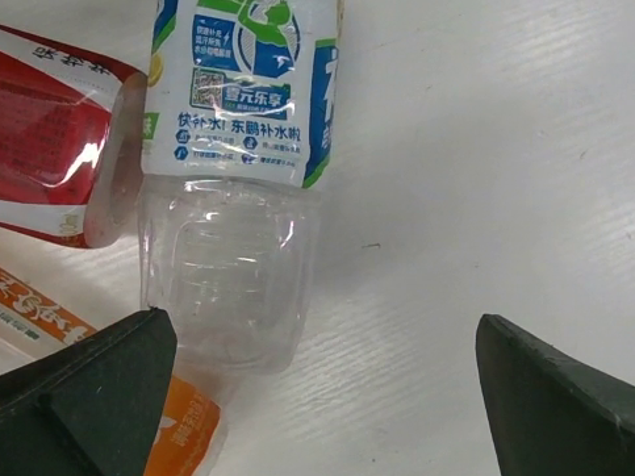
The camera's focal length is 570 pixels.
Query: distance camera the spot at 604,310
[cm]
Result: 27.4
Query: The spot at 508,105 is how far from the camera in cm?
Result: 26.3
Query: Estimate the distance from the camera to the spot at 207,218. [cm]
Result: 19.8
Query: Estimate the camera's range to the spot at 201,29. [cm]
Result: 18.9
Query: How far is the spot at 604,310 away from the spot at 207,218 in cm?
Result: 19.9
